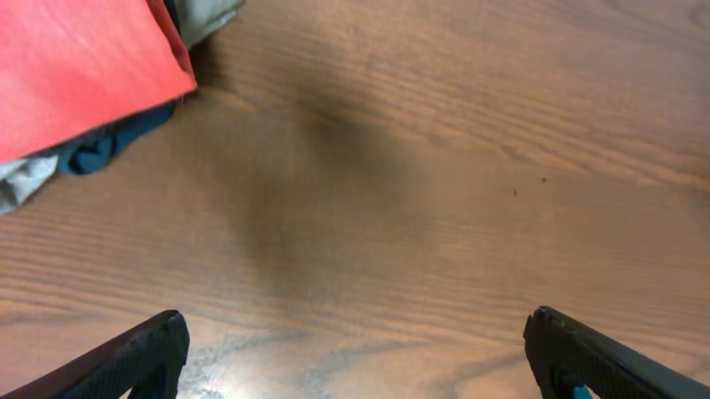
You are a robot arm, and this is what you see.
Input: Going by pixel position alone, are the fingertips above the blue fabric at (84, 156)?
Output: No
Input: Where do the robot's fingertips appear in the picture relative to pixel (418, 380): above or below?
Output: Above
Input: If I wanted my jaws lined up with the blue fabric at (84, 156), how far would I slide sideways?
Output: Left: 195 mm
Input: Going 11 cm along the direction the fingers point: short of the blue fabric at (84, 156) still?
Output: Yes
